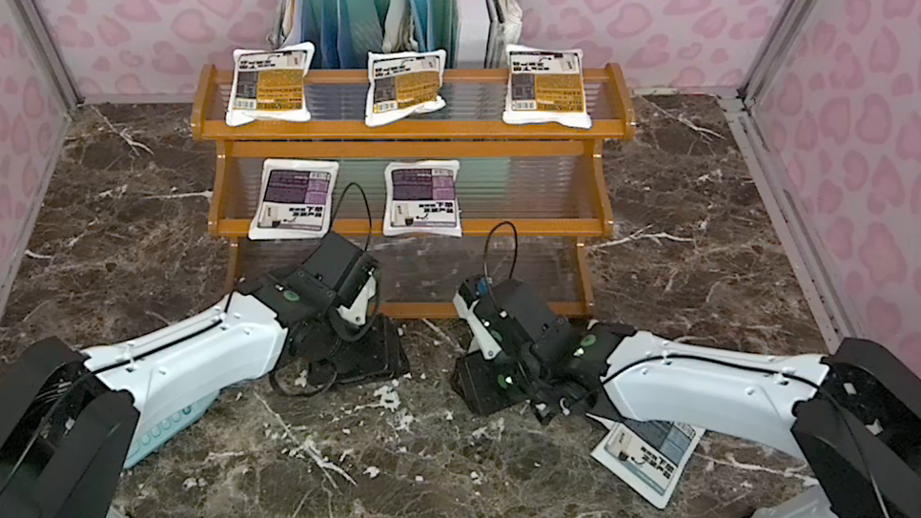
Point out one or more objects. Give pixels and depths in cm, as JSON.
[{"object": "green file organizer", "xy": [460, 1], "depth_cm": 97.6}]
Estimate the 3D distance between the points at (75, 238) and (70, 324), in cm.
14.1
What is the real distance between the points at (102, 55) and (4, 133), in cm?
20.8
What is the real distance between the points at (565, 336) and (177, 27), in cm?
79.4
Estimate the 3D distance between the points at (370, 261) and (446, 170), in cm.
23.3
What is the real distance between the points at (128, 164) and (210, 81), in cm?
39.3
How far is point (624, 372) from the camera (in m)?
0.606
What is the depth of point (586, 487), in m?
0.830
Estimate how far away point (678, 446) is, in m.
0.849
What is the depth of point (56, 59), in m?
1.192
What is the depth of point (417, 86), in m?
0.800
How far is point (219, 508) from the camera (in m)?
0.820
